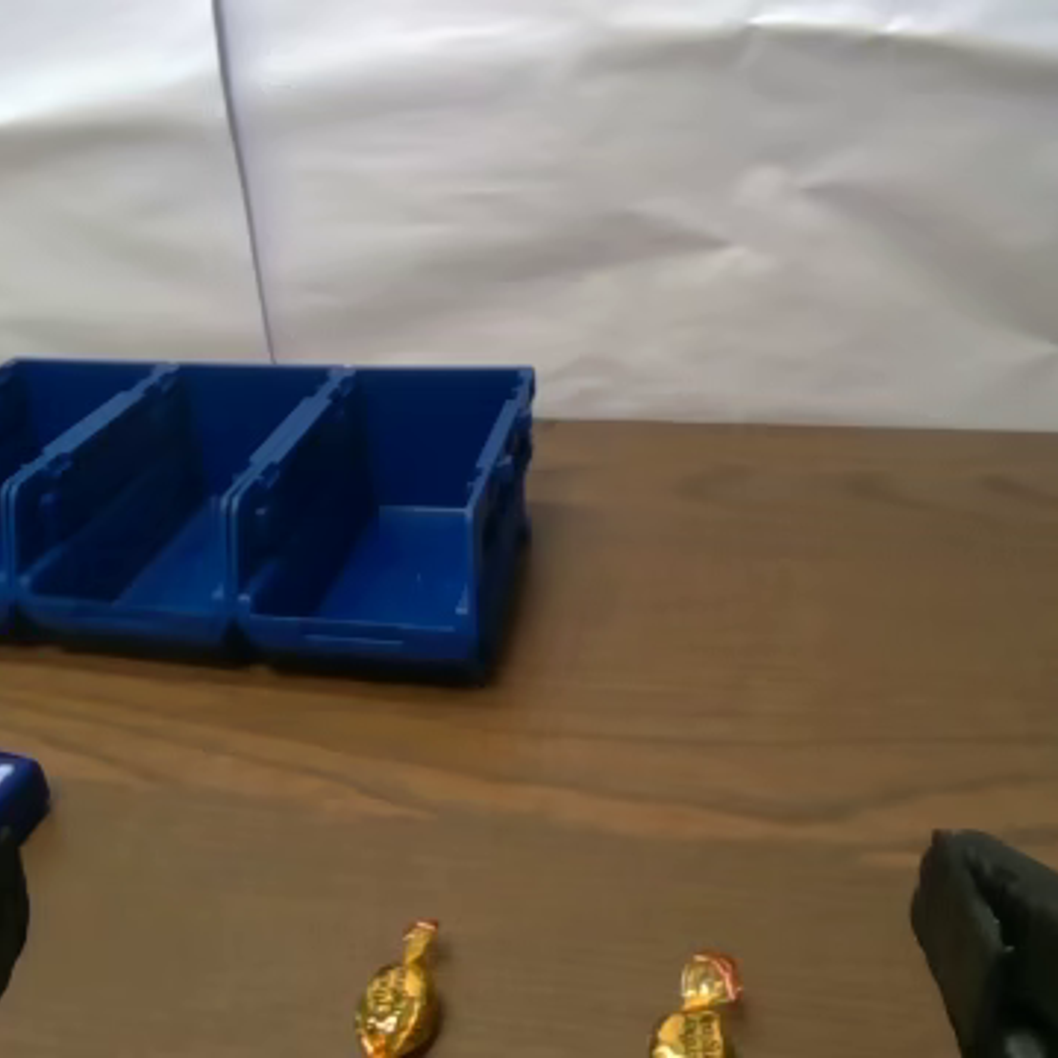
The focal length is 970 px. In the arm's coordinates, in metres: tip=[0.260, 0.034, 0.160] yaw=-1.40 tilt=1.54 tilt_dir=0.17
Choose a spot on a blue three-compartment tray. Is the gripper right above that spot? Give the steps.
Blue three-compartment tray: pixel (95, 445)
Spot straight below the gripper: below the picture
Error right in the picture ≈ -0.185 m
Error up in the picture ≈ 0.323 m
Picture right, in the arm's axes = (cos(yaw), sin(yaw)) = (cos(-1.40), sin(-1.40)) = (0.170, -0.985)
Picture up, in the arm's axes = (-sin(yaw), cos(yaw)) = (0.985, 0.170)
Move = error right × picture right + error up × picture up = -0.185 × (0.170, -0.985) + 0.323 × (0.985, 0.170) = (0.287, 0.237) m
New position = tip + move = (0.260, 0.034) + (0.287, 0.237) = (0.547, 0.271) m
Length of the move = √(0.287² + 0.237²) = 0.372 m
Lined up (within 0.02 m)? 0.372 ≥ 0.02, so no
